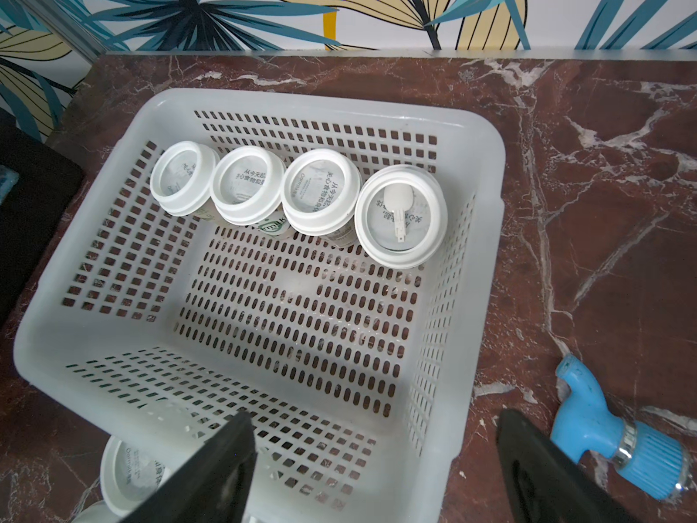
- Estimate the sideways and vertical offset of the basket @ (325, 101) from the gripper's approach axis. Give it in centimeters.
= 4.2 to the left / 8.7 up
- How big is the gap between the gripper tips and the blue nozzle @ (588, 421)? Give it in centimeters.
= 20.0
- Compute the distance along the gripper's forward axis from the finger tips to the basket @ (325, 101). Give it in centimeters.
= 20.8
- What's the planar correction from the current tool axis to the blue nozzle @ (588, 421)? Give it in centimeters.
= 15.3 to the right / 10.4 down
